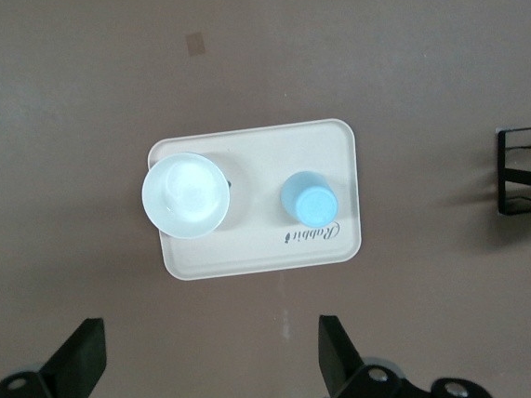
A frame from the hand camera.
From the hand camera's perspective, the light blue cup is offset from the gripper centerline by 2.1 cm up.
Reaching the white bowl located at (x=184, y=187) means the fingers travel 6.6 cm left, 3.0 cm up and 36.7 cm forward.
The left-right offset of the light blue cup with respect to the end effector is 10.2 cm right.
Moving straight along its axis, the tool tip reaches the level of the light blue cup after 29.7 cm.
